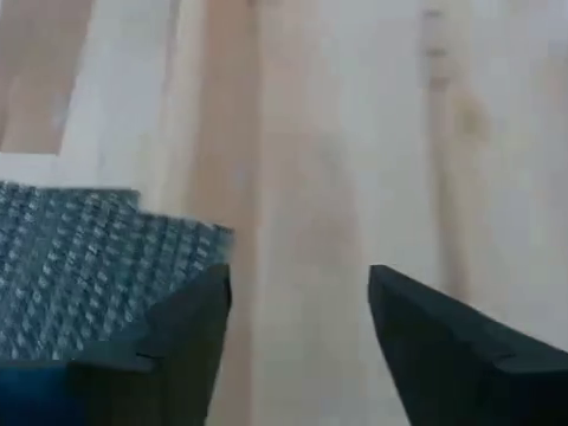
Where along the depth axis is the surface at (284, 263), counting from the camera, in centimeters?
15.9 cm.

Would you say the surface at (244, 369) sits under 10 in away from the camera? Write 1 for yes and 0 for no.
1

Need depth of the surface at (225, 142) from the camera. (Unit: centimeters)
17.6 cm.

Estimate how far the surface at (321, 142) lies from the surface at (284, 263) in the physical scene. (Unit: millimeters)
60 mm.

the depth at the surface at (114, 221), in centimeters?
15.8 cm.

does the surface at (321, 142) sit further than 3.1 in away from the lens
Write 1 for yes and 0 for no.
1

